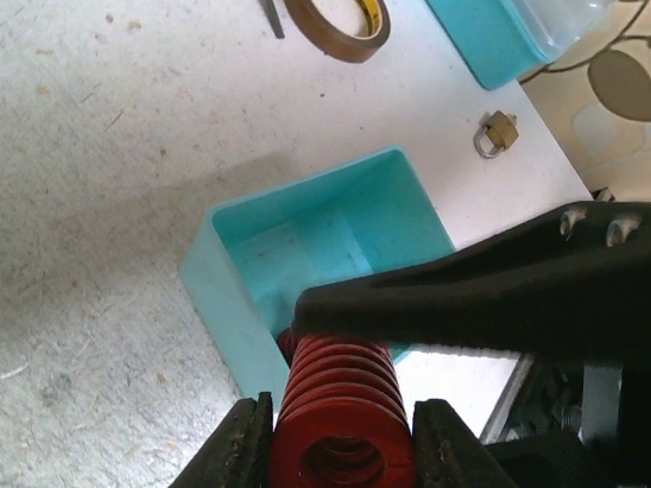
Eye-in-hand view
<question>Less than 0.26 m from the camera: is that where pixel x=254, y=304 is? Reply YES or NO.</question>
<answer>YES</answer>
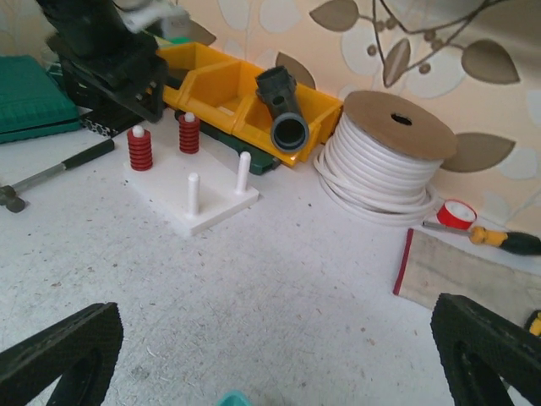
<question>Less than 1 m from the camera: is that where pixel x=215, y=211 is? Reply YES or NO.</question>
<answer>YES</answer>
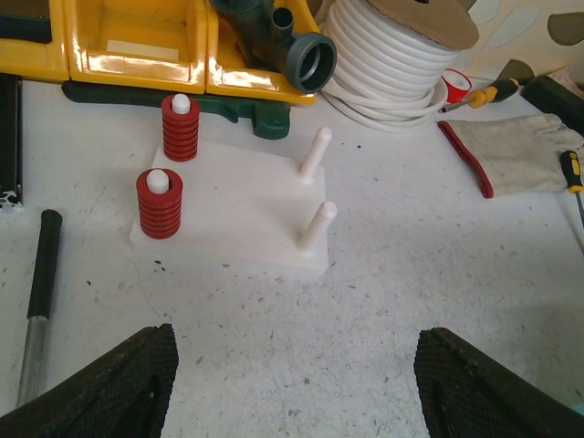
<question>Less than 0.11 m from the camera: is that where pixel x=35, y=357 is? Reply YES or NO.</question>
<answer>NO</answer>
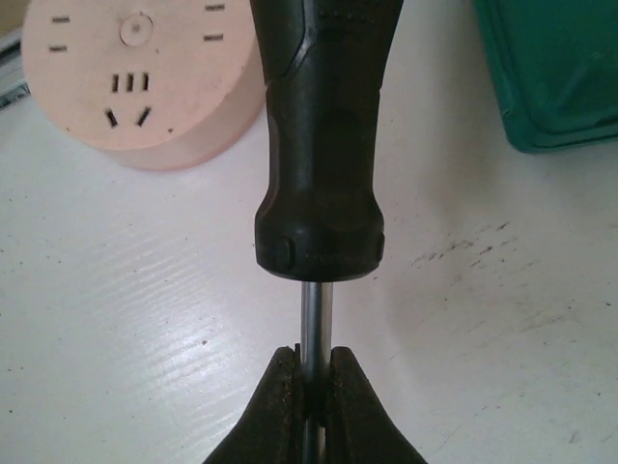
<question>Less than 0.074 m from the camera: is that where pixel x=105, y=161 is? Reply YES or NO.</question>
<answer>NO</answer>
